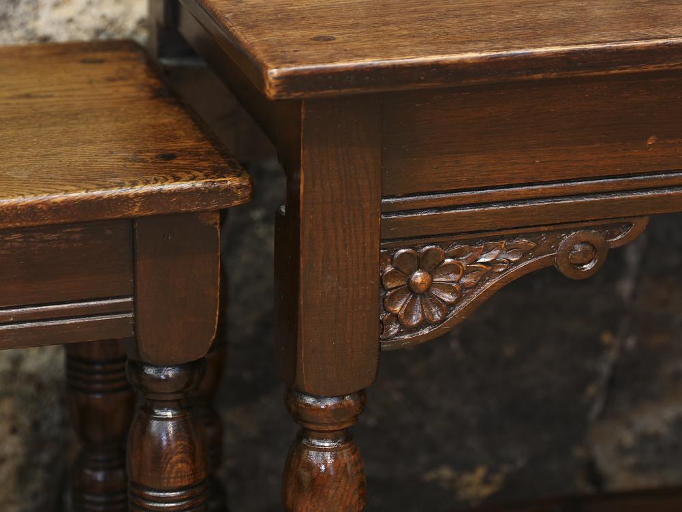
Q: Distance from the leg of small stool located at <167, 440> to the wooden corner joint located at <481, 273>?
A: Roughly 20.2 cm
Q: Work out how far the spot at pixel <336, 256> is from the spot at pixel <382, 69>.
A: Roughly 11.5 cm
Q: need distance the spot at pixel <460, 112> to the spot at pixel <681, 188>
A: Roughly 14.7 cm
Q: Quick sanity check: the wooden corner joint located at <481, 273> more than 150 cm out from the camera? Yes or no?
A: No
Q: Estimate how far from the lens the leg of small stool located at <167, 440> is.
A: Roughly 97.3 cm
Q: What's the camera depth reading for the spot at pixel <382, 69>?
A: Roughly 84.4 cm
